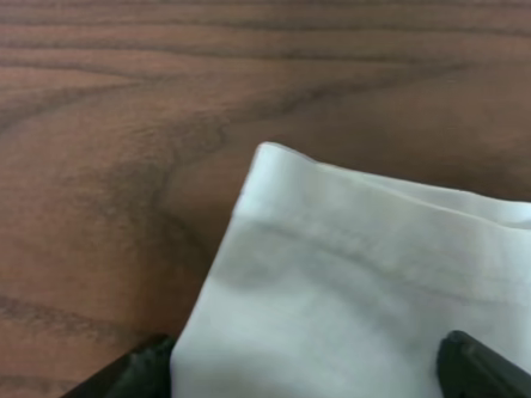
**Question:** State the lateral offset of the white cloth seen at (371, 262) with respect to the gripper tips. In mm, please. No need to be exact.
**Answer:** Right 17 millimeters

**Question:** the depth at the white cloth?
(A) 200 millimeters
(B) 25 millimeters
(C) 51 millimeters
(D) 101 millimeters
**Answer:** (D) 101 millimeters

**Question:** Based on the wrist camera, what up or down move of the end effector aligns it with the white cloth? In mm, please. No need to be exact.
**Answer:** Up 17 millimeters

